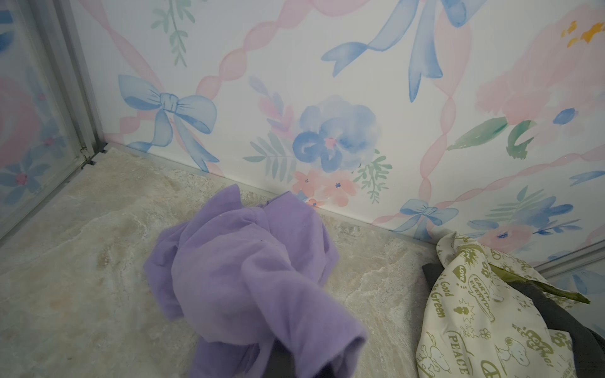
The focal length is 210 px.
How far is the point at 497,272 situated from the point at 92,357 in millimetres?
811

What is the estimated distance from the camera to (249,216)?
1.045 ft

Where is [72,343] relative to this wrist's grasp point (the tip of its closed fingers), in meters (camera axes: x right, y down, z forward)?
(-0.223, 0.087, 0.115)

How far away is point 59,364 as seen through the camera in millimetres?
198

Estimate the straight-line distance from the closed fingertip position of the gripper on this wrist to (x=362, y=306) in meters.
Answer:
0.316

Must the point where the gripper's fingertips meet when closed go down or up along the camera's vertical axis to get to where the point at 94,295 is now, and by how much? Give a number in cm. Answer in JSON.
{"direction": "down", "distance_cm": 5.5}

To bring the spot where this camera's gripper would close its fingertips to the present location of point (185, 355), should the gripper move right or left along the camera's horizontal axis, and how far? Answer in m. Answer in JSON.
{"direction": "left", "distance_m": 0.125}

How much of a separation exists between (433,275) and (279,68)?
480 mm

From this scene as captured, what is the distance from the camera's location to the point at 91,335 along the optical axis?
0.714 ft

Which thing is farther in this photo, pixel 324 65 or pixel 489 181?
pixel 489 181

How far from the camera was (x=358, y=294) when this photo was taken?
373 millimetres

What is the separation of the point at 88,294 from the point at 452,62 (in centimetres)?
53.0

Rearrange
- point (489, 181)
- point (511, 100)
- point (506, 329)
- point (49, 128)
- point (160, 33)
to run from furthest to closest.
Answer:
point (489, 181) → point (506, 329) → point (511, 100) → point (49, 128) → point (160, 33)

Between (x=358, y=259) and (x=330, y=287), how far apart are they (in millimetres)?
95

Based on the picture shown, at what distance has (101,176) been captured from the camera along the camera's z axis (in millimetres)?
319

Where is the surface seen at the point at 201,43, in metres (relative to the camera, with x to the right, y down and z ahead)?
(-0.127, -0.187, 0.281)

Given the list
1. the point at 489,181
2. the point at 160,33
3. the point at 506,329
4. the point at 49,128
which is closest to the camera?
the point at 160,33

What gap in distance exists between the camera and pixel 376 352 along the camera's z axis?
0.324m

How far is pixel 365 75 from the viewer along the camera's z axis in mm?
306

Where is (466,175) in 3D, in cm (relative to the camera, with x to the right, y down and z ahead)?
(34.3, -3.5, 42.9)

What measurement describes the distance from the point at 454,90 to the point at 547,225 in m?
0.500

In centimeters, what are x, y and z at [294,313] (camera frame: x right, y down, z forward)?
(-0.1, 4.5, 8.5)

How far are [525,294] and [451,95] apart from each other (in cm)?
46.9

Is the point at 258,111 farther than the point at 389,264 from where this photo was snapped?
No

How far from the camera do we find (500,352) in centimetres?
33.2

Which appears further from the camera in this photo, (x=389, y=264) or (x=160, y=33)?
(x=389, y=264)

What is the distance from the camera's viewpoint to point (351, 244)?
1.442 ft
